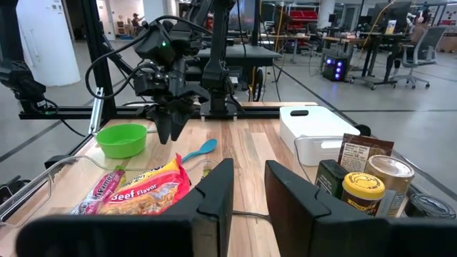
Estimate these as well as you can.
Lining my fingers up with the yellow-lidded jar at (364, 188) takes a sideways move of 16.5 cm to the right.
From the end effector fingertips to the ramen packet at (146, 195) it is 19.9 cm.
The fingertips would come level with the yellow-lidded jar at (364, 188) after a forward move of 15.7 cm.
To aim directly at the yellow-lidded jar at (364, 188), the end effector must shift, in its own camera frame, down.
